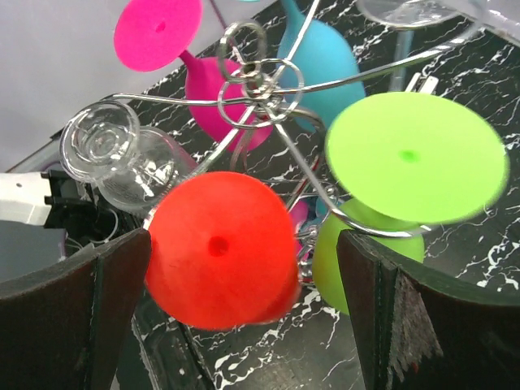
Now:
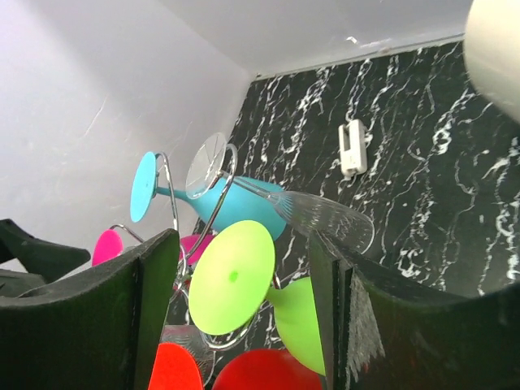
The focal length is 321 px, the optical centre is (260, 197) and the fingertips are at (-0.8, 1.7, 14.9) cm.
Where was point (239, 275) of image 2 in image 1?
[420, 159]
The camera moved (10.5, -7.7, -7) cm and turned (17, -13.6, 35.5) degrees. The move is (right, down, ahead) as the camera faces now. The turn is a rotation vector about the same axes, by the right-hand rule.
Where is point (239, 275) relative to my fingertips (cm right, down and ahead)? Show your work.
In image 1: (420, 159)
Lens distortion: small
Without the rotation = (420, 159) rotated by (-17, 13.6, -35.5) degrees = (485, 130)
Parallax in x = 485 - 239 = 246 px
Pixels from centre = 485 - 260 = 225 px
Depth = (focal length * move right - pixels from centre * move ahead) / parallax = (321 * 10.5 - 225 * (-7)) / 246 = (3370.5 - (-1575)) / 246 = 4945.5 / 246 = 20.1 cm
Right of the camera = (x - centre x) * depth / focal length = (239 - 260) * 20.1 / 321 = -1.3 cm
Down from the camera = (y - centre y) * depth / focal length = (275 - 197) * 20.1 / 321 = 4.9 cm
Offset = (right, down, depth) - fingertips = (-1.3, 4.9, 20.1) - (-0.8, 1.7, 14.9) = (-0.5, 3.2, 5.2) cm
Between the fingers? no
